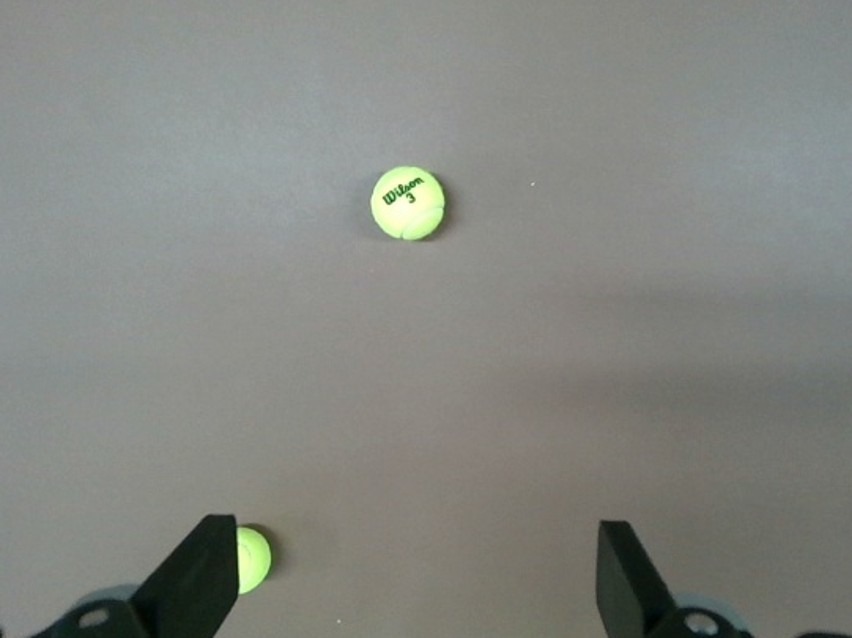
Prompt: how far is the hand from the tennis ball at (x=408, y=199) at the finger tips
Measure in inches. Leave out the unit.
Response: 16.8

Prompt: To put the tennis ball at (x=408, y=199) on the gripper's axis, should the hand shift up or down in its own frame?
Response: up

